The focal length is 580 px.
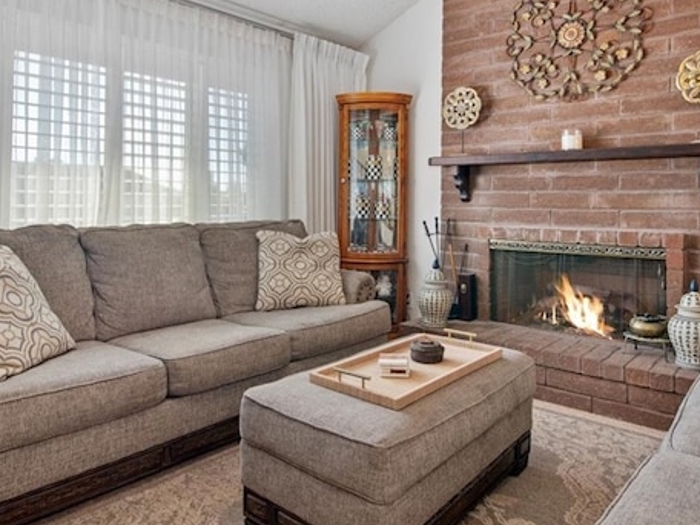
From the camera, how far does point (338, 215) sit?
177 inches

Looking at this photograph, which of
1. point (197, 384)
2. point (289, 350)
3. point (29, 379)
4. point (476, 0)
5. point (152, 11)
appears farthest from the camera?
point (476, 0)

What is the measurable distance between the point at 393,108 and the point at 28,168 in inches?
98.8

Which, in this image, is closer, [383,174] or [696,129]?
[696,129]

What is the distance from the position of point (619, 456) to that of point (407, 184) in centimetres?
246

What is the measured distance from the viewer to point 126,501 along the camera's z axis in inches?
83.3

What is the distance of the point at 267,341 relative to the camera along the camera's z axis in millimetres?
2629

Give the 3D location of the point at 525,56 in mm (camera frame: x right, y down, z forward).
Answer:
(1145, -1348, 3718)

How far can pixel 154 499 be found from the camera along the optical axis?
6.98 feet

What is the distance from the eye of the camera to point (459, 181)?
398 centimetres

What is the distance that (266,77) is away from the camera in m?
4.04

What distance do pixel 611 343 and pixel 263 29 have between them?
10.1 ft

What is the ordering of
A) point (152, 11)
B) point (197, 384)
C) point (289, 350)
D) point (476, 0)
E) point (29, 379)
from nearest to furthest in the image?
1. point (29, 379)
2. point (197, 384)
3. point (289, 350)
4. point (152, 11)
5. point (476, 0)

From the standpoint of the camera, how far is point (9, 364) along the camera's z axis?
199 cm

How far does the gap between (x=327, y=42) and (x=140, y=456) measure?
3312mm

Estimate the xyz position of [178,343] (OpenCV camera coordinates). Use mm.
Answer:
(-740, 346, 2493)

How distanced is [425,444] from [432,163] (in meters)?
2.69

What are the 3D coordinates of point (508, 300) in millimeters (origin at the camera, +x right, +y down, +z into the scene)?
(1082, 253, 3962)

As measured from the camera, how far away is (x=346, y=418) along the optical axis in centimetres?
168

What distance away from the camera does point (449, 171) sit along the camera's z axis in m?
4.14

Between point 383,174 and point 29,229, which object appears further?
point 383,174

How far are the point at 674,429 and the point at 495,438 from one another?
576 mm

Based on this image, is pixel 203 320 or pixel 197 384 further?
pixel 203 320
